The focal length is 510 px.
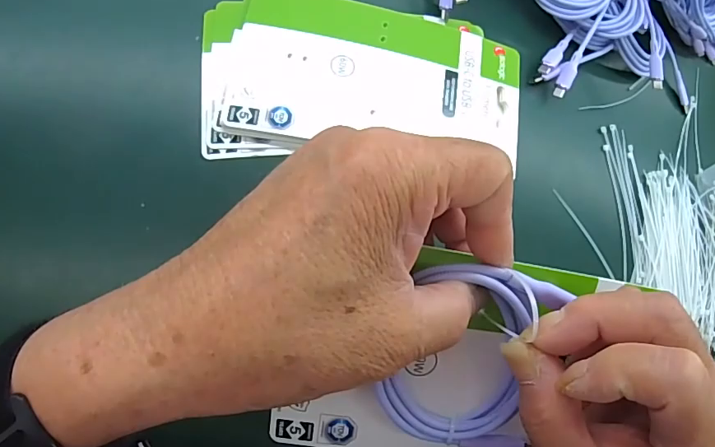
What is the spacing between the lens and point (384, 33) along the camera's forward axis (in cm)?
30.3

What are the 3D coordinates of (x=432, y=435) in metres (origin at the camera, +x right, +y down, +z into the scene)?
(0.032, 0.091, 0.204)

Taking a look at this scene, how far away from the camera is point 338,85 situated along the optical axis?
28.9cm

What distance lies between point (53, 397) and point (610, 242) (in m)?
0.35

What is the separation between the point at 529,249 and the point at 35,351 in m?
0.28

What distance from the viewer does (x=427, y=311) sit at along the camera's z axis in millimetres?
162

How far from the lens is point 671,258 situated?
33.9cm

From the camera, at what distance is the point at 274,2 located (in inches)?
11.32

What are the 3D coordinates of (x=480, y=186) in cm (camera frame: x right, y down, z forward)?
(3.9, -1.2, 15.8)

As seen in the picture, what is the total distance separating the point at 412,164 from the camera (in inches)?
5.75

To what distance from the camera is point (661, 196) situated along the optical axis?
0.35m

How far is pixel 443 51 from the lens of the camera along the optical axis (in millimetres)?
310

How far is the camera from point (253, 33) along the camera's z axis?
11.16 inches

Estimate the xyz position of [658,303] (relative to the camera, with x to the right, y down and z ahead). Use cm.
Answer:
(10.3, 2.4, 15.0)
